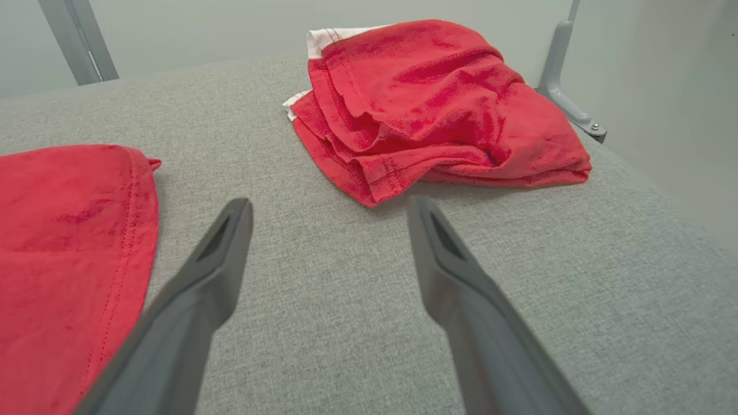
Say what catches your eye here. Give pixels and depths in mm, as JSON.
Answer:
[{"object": "floor", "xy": [718, 53], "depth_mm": 1552}]

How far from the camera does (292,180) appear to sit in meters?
0.252

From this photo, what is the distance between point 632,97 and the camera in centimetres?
129.1

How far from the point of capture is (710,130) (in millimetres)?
1144

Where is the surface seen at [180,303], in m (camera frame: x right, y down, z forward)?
(-0.035, 0.018, 0.069)

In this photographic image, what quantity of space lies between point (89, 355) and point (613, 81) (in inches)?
63.10

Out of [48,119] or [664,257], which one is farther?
[48,119]

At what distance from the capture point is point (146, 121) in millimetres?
299

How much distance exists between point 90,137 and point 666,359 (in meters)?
0.387

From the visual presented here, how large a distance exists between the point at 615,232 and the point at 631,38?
1.846 meters

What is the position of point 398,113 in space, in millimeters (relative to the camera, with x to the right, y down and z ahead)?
(18, -57, 238)

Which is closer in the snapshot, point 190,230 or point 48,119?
point 190,230

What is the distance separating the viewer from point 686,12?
6.256 ft

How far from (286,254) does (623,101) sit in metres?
1.389

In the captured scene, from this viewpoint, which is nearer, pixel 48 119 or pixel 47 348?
pixel 47 348

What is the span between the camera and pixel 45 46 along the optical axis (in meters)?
0.563

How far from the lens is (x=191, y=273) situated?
3.00 inches

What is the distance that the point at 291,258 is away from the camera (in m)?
0.211
